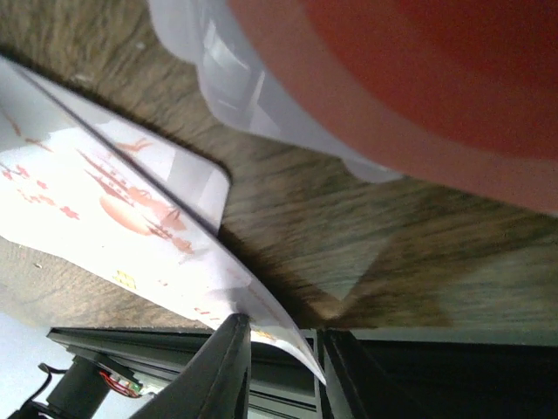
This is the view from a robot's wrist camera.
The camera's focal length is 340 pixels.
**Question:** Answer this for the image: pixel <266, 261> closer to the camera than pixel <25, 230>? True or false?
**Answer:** True

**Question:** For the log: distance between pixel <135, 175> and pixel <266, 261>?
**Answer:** Around 29 millimetres

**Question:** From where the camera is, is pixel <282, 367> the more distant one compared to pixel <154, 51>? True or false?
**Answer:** True

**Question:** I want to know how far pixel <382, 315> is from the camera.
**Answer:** Around 65 millimetres

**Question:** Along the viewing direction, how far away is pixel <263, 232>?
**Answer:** Around 59 millimetres

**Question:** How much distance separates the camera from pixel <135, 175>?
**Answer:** Around 58 millimetres

